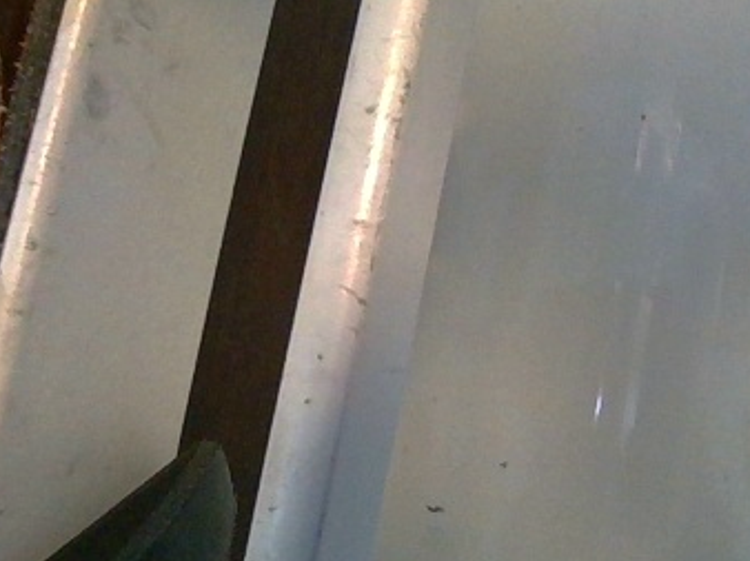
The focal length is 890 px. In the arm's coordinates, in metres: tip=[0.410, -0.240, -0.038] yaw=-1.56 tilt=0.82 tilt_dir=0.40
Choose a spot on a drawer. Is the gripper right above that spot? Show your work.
Drawer: at (112, 196)
Where the gripper would land: (716, 491)
Offset right in the picture ≈ -0.037 m
Offset up in the picture ≈ 0.026 m
Picture right, in the arm's axes = (cos(yaw), sin(yaw)) = (cos(-1.56), sin(-1.56)) = (0.011, -1.000)
Picture up, in the arm's axes = (-sin(yaw), cos(yaw)) = (1.000, 0.011)
Move = offset right × picture right + offset up × picture up = -0.037 × (0.011, -1.000) + 0.026 × (1.000, 0.011) = (0.026, 0.037) m
Target = tip + move = (0.410, -0.240) + (0.026, 0.037) = (0.436, -0.203) m
Length of the move = √(0.026² + 0.037²) = 0.045 m
Lined up (within 0.02 m)? 0.045 ≥ 0.02, so no
